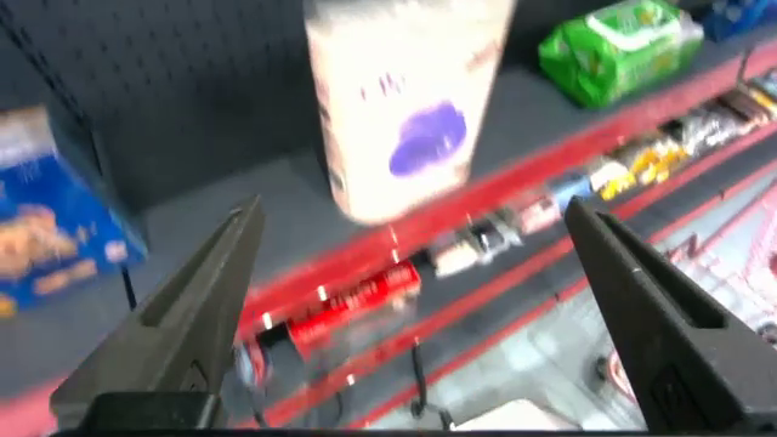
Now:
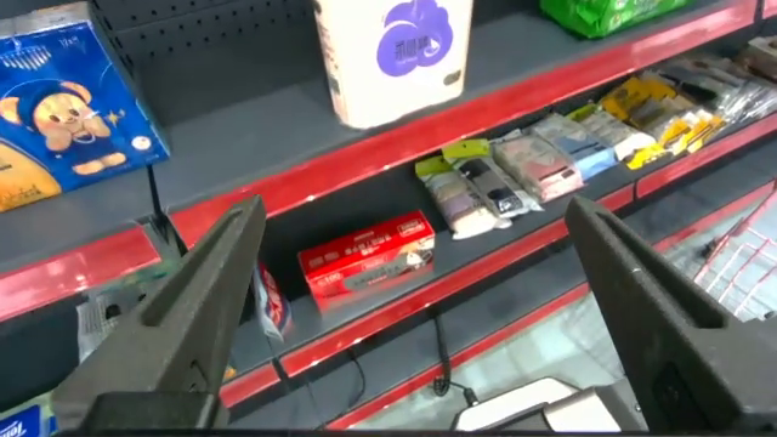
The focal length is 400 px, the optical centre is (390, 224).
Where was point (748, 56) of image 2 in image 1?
hidden
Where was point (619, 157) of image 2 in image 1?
[594, 187]
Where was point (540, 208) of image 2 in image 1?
[520, 242]
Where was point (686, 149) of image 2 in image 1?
[654, 180]
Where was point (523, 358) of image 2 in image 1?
[494, 370]
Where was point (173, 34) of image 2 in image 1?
[139, 89]
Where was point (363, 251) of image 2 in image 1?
[348, 302]
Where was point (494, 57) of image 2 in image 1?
[498, 132]
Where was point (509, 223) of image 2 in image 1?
[490, 260]
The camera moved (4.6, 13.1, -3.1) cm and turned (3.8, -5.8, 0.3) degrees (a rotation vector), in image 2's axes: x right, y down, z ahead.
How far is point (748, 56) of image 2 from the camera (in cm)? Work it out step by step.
Match in image 1: hidden, so can't triangulate
Depth ≈ 114.0 cm
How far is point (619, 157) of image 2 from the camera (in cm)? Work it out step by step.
Match in image 1: (594, 187)
Lens distortion: small
Without the rotation = (594, 187) rotated by (-3.8, 5.8, -0.3) degrees = (647, 211)
Shift in y = 211 − 157 = 54 px
Pixels from centre = 211 − 224 = -13 px
Depth = (focal length × move down − pixels from centre × move ahead) ÷ shift = (400 × 13.1 − (-13) × (-3.1)) ÷ 54 = (5240 − 40.3) ÷ 54 = 5199.7 ÷ 54 = 96.3 cm
